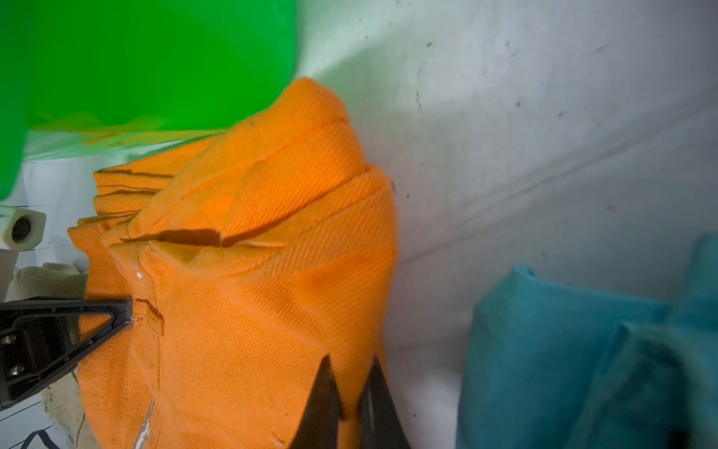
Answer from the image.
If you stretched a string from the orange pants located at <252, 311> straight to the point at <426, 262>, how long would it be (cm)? 8.1 cm.
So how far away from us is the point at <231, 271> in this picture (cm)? 11.1 cm.
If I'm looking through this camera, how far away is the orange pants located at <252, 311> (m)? 0.117 m.
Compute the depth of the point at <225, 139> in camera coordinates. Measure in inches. 4.3 in.
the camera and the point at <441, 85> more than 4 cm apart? Yes.
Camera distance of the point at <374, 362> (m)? 0.088 m.
